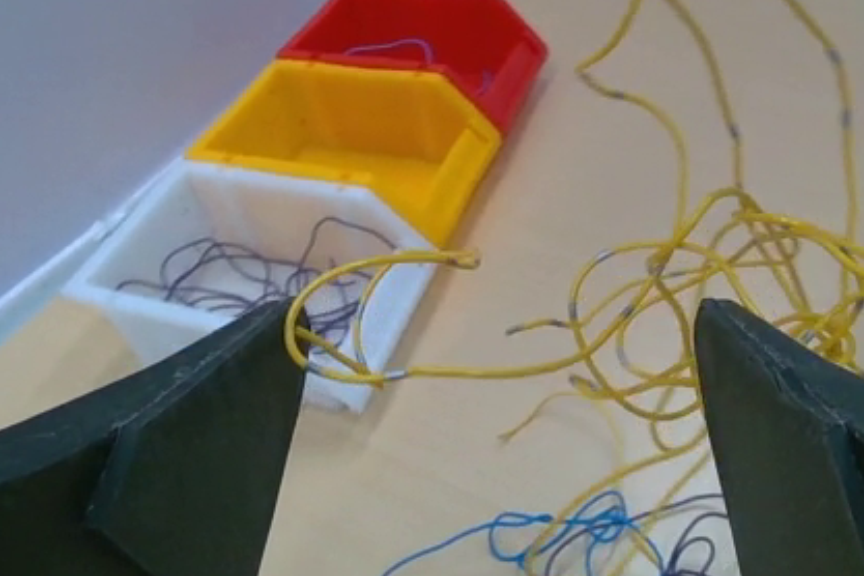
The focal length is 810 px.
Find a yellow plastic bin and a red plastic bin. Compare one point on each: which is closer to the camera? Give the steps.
Yellow plastic bin: pixel (402, 135), depth ≈ 61.5 cm
Red plastic bin: pixel (467, 36), depth ≈ 67.8 cm
Depths: 61.5 < 67.8
Closer: yellow plastic bin
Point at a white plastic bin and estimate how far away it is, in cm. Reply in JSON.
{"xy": [204, 204], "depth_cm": 54.1}
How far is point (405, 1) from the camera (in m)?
0.674
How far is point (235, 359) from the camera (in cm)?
11.5
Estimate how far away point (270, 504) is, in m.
0.129
